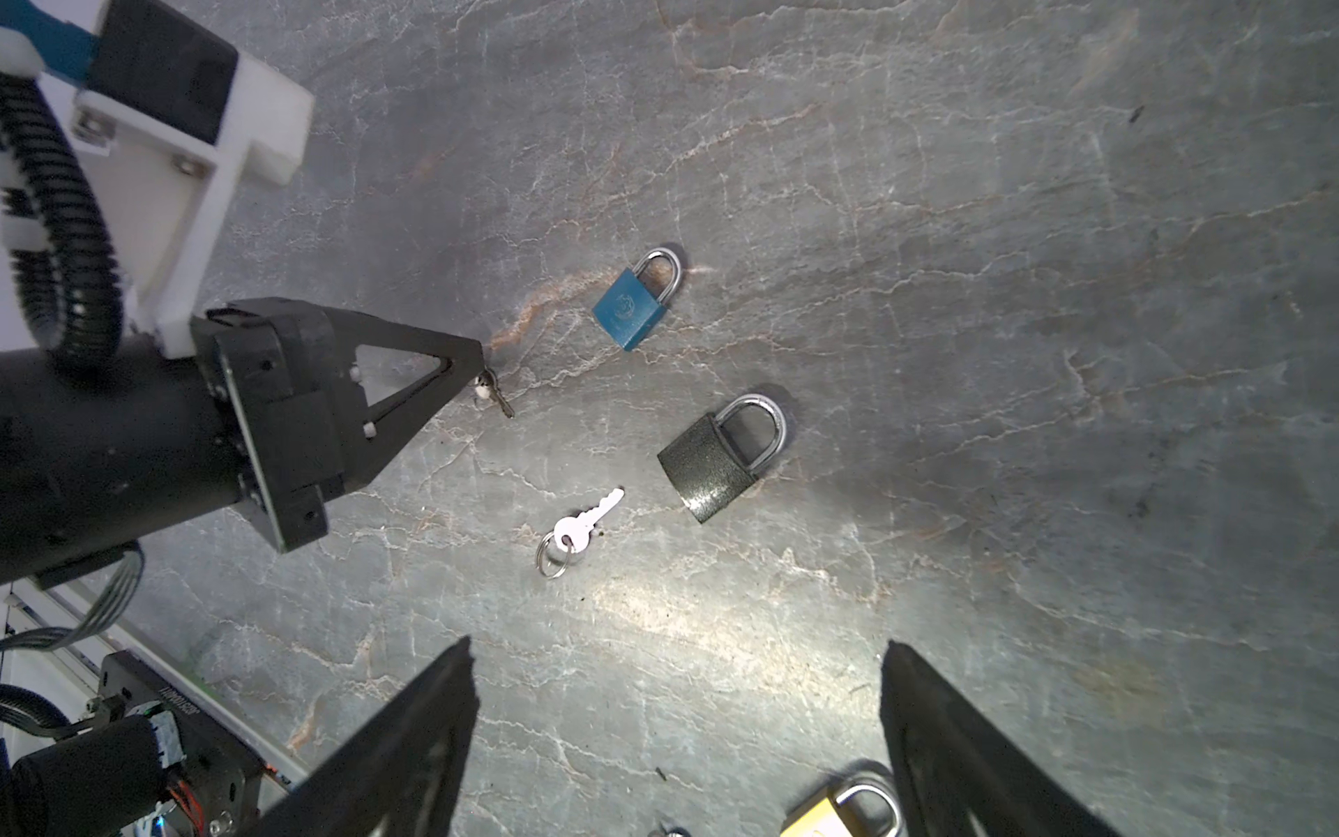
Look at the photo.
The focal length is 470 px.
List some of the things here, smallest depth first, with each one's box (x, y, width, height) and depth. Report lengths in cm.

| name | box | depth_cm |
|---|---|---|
| black padlock | [658, 393, 130, 130] | 18.3 |
| blue padlock | [593, 248, 90, 103] | 20.1 |
| silver key | [553, 488, 72, 66] | 21.6 |

